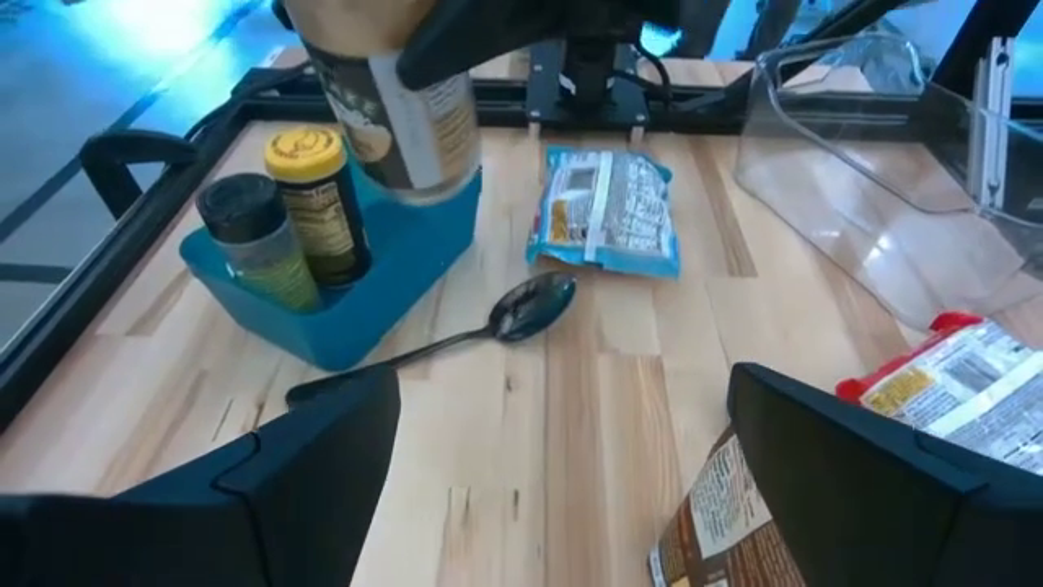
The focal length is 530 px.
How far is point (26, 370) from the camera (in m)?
0.331
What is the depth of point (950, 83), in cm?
51.8
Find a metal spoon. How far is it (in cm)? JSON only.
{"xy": [530, 307], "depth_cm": 36.1}
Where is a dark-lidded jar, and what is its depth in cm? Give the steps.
Position in the image: (240, 209)
Opposite edges: (227, 260), (295, 233)
Size in the image = √((295 - 227)² + (260 - 233)²) = 73 px
Real size ≈ 4.3 cm
Distance from the camera = focal length × real size / size in the image = 530 × 4.3 / 73 = 31.2 cm
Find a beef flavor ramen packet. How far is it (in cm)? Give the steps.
Position in the image: (603, 227)
Opposite edges: (540, 203), (671, 217)
Size in the image = √((671 - 540)² + (217 - 203)²) = 132 px
Real size ≈ 10.3 cm
Distance from the camera = focal length × real size / size in the image = 530 × 10.3 / 132 = 41.4 cm
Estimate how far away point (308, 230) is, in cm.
34.9
